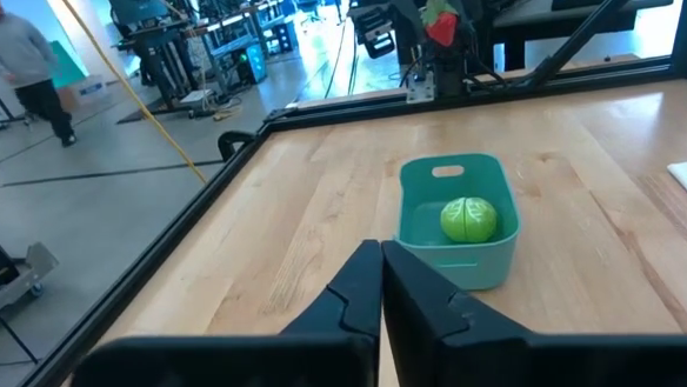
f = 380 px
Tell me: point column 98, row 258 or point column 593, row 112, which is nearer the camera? Point column 593, row 112
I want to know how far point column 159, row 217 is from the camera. 237 cm
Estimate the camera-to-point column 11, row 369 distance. 150 cm
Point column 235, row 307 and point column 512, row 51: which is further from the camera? Point column 512, row 51
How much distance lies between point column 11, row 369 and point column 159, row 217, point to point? 104 cm
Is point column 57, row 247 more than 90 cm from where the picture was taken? Yes
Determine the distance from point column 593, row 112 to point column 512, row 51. 49 cm
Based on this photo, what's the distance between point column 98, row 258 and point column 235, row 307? 214 cm
